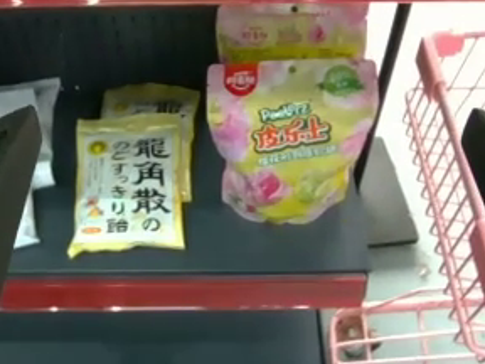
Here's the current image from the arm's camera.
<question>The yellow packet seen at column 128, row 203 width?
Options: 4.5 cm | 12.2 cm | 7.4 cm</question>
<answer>12.2 cm</answer>
